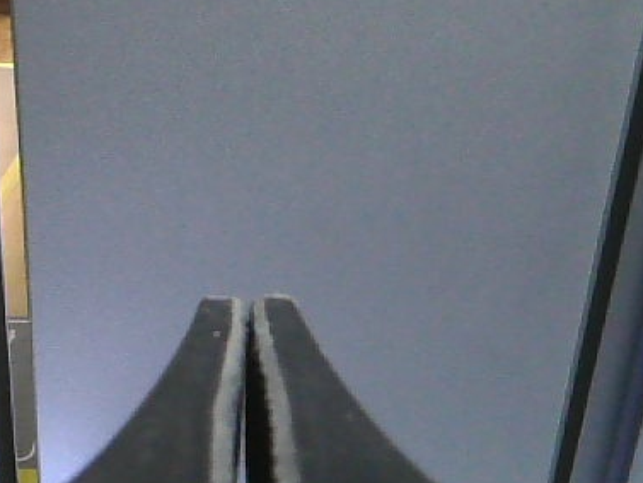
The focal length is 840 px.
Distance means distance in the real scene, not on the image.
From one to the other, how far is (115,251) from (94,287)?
0.099 feet

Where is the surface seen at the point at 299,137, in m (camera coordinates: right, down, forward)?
(-0.013, -0.066, 0.529)

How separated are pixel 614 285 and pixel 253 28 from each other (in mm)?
303

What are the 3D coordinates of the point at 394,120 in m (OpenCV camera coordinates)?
(0.046, -0.076, 0.531)

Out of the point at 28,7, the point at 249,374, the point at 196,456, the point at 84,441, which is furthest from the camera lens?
the point at 84,441

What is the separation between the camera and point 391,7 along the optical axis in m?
0.497

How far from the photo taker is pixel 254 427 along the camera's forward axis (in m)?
0.100

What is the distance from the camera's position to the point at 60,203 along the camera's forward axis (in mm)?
532

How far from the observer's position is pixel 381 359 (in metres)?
0.612

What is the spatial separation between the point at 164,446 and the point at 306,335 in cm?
2.8

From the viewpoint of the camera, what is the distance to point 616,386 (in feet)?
2.094

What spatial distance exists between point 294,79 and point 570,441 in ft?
1.146

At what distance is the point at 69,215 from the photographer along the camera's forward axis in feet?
1.759

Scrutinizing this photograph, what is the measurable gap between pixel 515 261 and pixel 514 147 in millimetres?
83

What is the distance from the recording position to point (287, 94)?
516 mm

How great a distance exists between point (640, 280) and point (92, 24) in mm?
396

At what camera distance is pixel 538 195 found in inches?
22.24

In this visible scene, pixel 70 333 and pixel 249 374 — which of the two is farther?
pixel 70 333

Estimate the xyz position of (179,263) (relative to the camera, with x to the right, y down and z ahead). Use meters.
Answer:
(-0.094, 0.015, 0.561)

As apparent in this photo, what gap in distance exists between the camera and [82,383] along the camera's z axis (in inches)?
23.37

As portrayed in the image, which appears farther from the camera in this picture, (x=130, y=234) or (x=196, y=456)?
(x=130, y=234)

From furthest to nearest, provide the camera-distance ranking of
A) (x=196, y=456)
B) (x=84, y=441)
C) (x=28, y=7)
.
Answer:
1. (x=84, y=441)
2. (x=28, y=7)
3. (x=196, y=456)

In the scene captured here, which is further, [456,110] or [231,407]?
[456,110]
